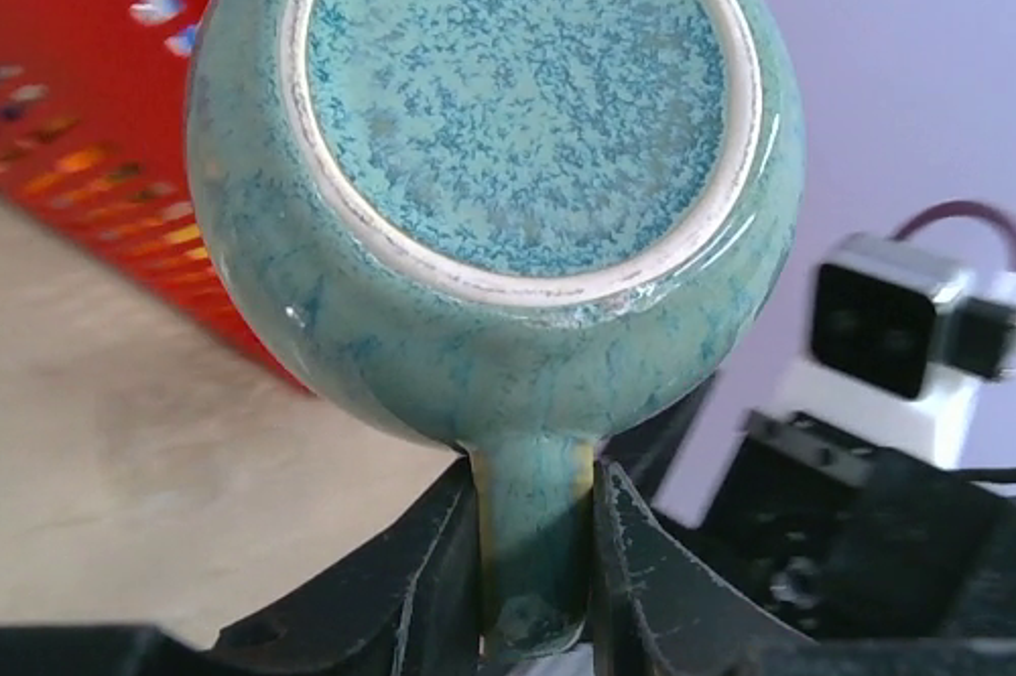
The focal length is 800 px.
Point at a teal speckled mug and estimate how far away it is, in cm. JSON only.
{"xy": [494, 128], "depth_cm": 10.5}
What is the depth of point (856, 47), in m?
0.655
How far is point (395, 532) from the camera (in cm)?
10.3
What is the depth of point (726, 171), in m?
0.109
